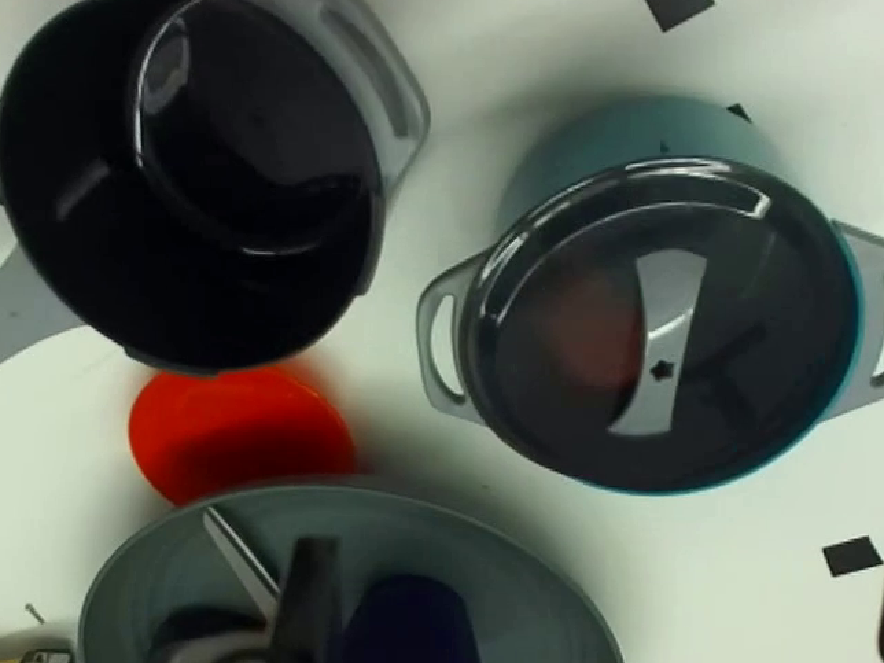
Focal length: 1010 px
**width of the lid at (660, 332)?
[1] 2 inches [2] 5 inches**
2

**How far is the lid at (660, 332) from where the picture was taken?
[1] 6 inches [2] 11 inches**
2

